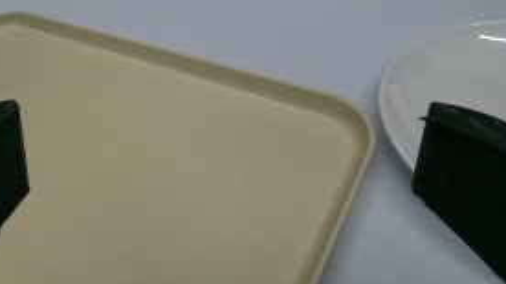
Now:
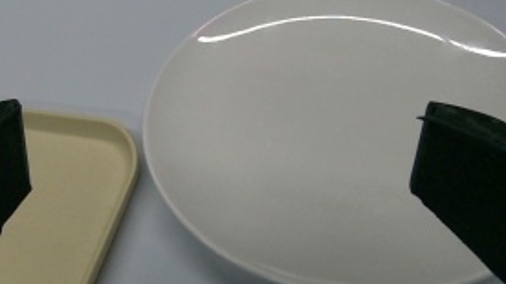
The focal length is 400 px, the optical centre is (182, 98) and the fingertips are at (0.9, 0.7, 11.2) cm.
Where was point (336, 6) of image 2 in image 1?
out of view
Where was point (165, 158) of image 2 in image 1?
[411, 144]
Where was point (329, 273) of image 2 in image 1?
out of view
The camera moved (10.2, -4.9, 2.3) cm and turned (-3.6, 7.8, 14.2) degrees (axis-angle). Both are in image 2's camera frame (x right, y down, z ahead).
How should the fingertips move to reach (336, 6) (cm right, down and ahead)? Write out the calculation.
Match in image 1: out of view, so can't triangulate
Estimated depth ~ 26.7 cm
Right of the camera = (x - centre x) * depth / focal length = (336 - 182) * 26.7 / 400 = 10.3 cm
Down from the camera = (y - centre y) * depth / focal length = (6 - 98) * 26.7 / 400 = -6.1 cm
From the fingertips = (right, down, depth) - fingertips = (10.3, -6.1, 26.7) - (0.9, 0.7, 11.2) = (9.4, -6.8, 15.5) cm
Between the fingers? no
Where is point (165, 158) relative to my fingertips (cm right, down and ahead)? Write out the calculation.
Match in image 1: (411, 144)
Lens distortion: small
Without the rotation = (411, 144) rotated by (3.6, -7.8, -14.2) degrees = (345, 69)
Parallax in x = 345 - 165 = 180 px
Pixels from centre = 345 - 182 = 163 px
Depth = (focal length * move right - pixels from centre * move ahead) / parallax = (400 * 10.2 - 163 * 2.3) / 180 = (4080 - 374.9) / 180 = 3705.1 / 180 = 20.6 cm
Right of the camera = (x - centre x) * depth / focal length = (165 - 182) * 20.6 / 400 = -0.9 cm
Down from the camera = (y - centre y) * depth / focal length = (158 - 98) * 20.6 / 400 = 3.1 cm
From the fingertips = (right, down, depth) - fingertips = (-0.9, 3.1, 20.6) - (0.9, 0.7, 11.2) = (-1.8, 2.4, 9.4) cm
Between the fingers? no
